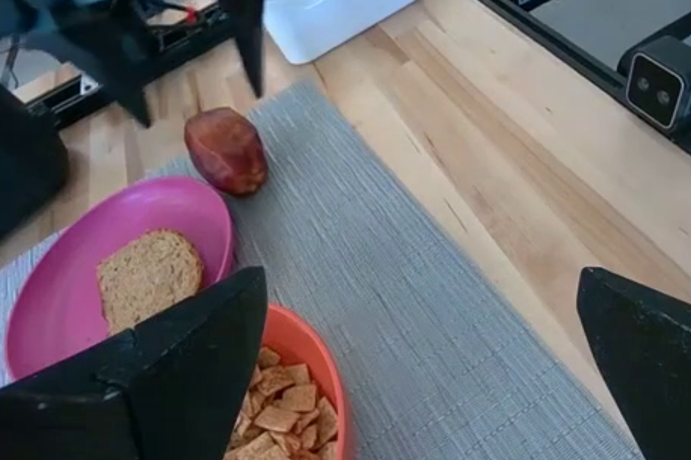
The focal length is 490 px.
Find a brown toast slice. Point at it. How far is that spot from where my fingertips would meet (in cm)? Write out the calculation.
Where the fingertips would meet: pixel (425, 288), depth ≈ 11.0 cm
Brown toast slice: pixel (150, 275), depth ≈ 37.4 cm
Ahead = object depth - fingertip depth = 37.4 - 11.0 = 26.4 cm
Right of the fingertips ≈ -18.7 cm
Down from the fingertips ≈ 3.7 cm
Straight-line distance = √(ahead² + right² + down²) = √(26.4² + (-18.7)² + 3.7²) = 32.6 cm
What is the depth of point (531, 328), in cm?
28.3
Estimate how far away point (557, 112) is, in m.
0.38
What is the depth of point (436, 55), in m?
0.47
